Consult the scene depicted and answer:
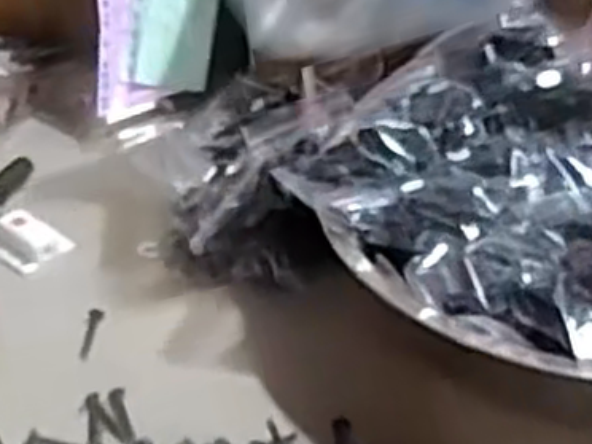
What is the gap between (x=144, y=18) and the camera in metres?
0.738

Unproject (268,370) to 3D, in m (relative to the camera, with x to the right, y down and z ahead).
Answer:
(-0.013, 0.071, 0.552)

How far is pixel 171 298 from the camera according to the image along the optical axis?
592 mm

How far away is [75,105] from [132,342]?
231 mm

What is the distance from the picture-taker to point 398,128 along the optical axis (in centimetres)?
54.4

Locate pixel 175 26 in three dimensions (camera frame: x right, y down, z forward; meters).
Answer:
(-0.078, -0.126, 0.733)

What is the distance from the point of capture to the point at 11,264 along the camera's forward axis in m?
0.612

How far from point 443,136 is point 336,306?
0.343 ft

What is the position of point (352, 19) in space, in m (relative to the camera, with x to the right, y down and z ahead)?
(0.028, -0.100, 0.563)

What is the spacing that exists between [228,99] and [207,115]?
1.6cm

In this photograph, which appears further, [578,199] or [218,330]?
[218,330]

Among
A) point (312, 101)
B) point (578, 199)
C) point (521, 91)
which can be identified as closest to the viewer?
point (578, 199)

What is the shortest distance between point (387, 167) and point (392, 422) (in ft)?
0.383

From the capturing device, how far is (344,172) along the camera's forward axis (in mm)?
537

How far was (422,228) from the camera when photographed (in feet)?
1.620

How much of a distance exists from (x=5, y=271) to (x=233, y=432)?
0.175 metres

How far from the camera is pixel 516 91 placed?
534 millimetres

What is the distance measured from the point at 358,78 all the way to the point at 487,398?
0.217 metres

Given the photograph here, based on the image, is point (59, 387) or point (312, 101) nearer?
point (59, 387)

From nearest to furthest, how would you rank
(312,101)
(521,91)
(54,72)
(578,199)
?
(578,199) → (521,91) → (312,101) → (54,72)

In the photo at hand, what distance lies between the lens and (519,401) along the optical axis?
0.528m

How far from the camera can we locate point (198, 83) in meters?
0.722
